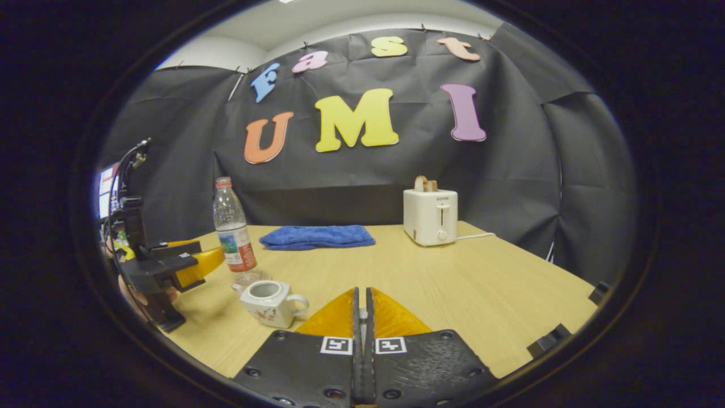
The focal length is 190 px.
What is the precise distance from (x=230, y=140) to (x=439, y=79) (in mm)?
1215

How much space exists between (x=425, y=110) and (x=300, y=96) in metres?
0.662

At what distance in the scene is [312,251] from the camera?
0.483 metres

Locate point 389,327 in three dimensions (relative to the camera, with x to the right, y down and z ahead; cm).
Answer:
(1.4, 7.8, 8.3)

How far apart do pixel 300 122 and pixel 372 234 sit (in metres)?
0.692

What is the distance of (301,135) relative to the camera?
0.760 meters

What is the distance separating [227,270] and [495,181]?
0.933 m

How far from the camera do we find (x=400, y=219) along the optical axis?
732 millimetres

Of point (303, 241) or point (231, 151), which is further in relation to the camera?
point (231, 151)

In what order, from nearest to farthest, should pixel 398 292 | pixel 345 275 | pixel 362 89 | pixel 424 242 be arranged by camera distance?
pixel 398 292 < pixel 345 275 < pixel 424 242 < pixel 362 89

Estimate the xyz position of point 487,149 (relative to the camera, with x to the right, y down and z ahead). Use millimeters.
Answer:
(487, -267, 559)

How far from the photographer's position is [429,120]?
613 millimetres

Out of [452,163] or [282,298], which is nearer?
[282,298]

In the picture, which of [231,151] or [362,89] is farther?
[231,151]

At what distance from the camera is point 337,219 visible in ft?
2.523

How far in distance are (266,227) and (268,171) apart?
30.9 centimetres

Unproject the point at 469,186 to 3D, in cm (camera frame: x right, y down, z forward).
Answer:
(41.6, -10.2, 62.9)

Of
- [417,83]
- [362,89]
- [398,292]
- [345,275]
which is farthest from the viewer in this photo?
[362,89]

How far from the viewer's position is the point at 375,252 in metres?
0.469

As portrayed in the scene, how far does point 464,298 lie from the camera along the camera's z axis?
0.221m

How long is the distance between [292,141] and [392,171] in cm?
50.5

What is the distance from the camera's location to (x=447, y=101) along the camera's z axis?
565 millimetres

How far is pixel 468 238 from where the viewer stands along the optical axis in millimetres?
504
